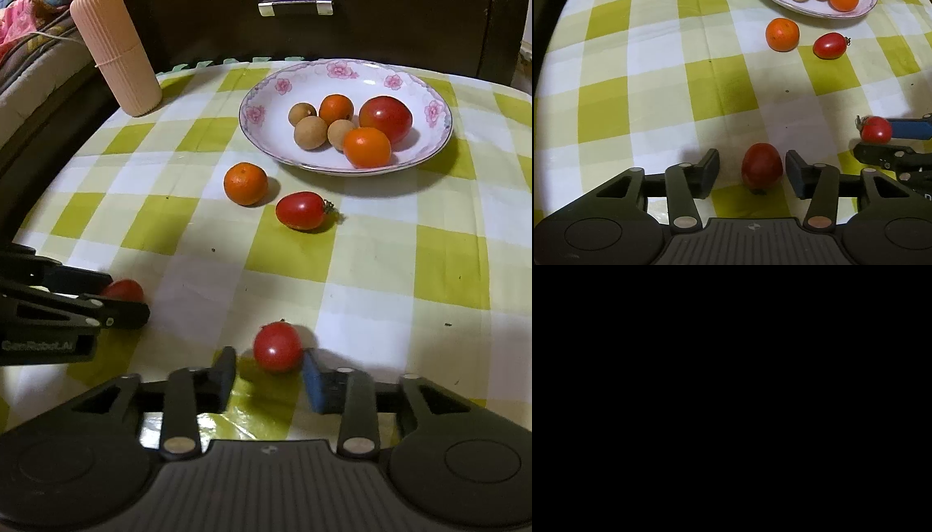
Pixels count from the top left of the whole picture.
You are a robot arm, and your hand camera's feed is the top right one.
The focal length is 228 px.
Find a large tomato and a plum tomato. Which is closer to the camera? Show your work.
Large tomato: at (761, 167), depth: about 14.4 cm
Plum tomato: at (829, 45), depth: about 20.8 cm
Comparison: 14.4 < 20.8
Closer: large tomato
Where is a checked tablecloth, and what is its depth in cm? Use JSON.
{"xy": [657, 109], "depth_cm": 17.9}
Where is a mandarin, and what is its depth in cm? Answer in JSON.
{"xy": [782, 34], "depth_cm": 20.0}
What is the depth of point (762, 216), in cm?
15.8
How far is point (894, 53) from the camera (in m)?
0.242
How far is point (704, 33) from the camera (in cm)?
21.4
